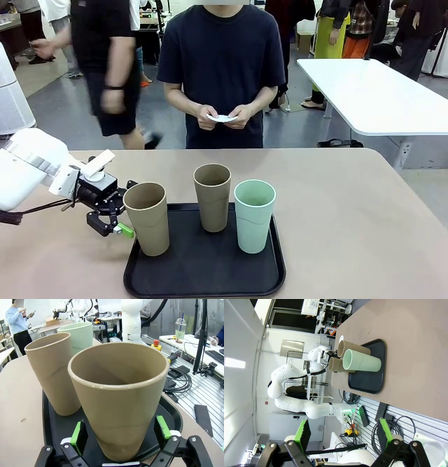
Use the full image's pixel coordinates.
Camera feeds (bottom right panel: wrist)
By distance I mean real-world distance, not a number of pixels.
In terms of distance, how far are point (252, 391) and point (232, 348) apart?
198.7 cm

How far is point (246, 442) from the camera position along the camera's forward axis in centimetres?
287.9

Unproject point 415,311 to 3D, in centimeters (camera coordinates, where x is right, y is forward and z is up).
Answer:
(29.8, 34.1, 28.4)

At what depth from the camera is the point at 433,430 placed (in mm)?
381

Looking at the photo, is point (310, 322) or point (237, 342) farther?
point (310, 322)

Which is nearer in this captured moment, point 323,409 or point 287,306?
point 323,409

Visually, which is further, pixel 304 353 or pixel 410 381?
pixel 304 353

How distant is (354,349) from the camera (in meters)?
0.577

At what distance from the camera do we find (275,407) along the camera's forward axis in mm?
4156

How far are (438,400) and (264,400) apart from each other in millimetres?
4725

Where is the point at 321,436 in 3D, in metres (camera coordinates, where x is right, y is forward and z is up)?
(-0.570, 4.539, -1.880)

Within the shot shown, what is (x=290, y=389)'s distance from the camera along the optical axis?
393.7cm

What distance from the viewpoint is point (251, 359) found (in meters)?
3.101

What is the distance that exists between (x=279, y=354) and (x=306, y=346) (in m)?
1.012

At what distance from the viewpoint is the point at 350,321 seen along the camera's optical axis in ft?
2.868

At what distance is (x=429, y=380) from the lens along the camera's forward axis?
0.313 m

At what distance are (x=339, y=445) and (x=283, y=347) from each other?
4.008 meters
